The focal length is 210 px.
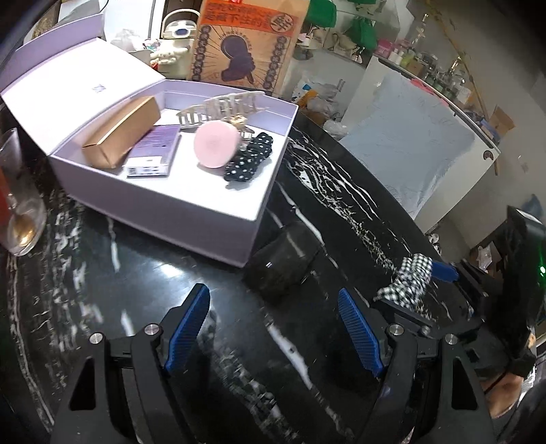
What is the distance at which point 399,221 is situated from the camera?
0.255 meters

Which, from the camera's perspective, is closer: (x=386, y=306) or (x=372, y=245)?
(x=386, y=306)

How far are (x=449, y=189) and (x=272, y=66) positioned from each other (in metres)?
1.477

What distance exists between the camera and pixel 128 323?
11.4cm

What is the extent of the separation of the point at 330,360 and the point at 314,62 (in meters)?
2.388

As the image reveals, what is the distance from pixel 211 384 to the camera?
0.353 ft

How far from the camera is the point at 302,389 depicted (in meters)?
0.118

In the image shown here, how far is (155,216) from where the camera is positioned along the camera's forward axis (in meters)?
0.136

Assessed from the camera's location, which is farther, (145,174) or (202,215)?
(145,174)

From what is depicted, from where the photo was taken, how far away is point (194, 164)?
0.212 meters

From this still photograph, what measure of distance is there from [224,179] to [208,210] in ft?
0.326

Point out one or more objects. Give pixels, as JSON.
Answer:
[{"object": "dark case", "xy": [283, 261]}]

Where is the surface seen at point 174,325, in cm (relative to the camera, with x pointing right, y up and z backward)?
(-4.2, -4.0, -7.6)

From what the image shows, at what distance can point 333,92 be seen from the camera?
69.22 inches

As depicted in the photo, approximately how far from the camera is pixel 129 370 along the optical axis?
0.095m

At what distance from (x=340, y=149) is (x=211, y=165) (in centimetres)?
23.0

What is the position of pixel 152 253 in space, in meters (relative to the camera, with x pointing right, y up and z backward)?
(-0.097, -0.018, -0.149)

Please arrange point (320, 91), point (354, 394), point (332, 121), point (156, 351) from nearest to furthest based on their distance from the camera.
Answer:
point (156, 351), point (354, 394), point (332, 121), point (320, 91)
